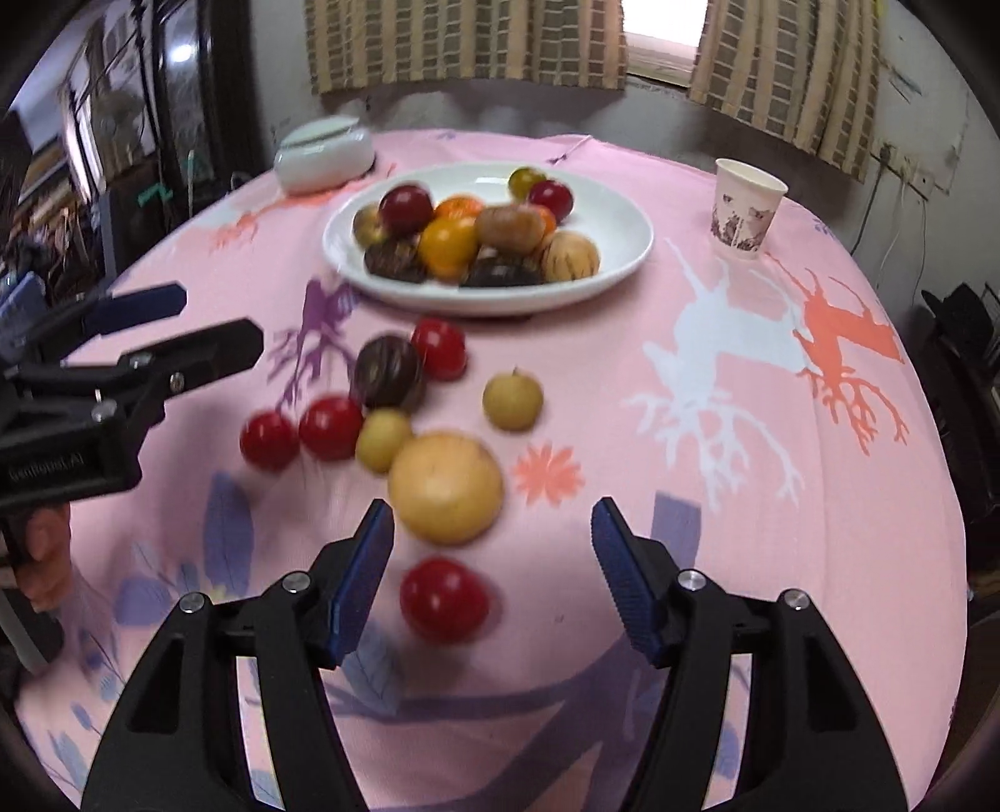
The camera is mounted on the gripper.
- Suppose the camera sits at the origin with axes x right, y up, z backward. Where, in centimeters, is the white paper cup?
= [21.5, 18.1, -23.7]
